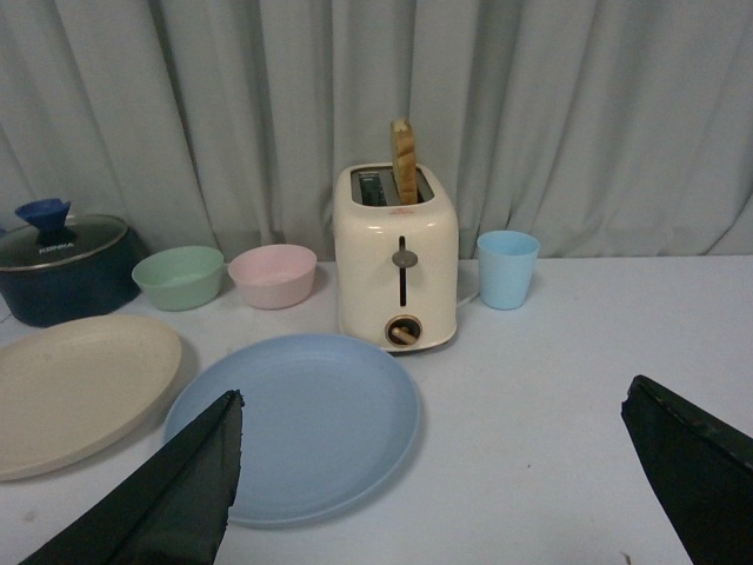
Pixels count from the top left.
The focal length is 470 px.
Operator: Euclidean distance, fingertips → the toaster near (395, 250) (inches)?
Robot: 14.1
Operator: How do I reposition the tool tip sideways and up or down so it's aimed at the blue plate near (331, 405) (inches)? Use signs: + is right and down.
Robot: -2.1, 10.2
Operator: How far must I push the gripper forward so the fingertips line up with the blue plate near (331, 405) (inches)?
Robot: 10.3
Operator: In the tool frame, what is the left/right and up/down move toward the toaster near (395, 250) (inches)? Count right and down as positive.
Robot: 0.4, 4.9
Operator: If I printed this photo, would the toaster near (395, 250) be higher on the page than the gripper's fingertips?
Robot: yes
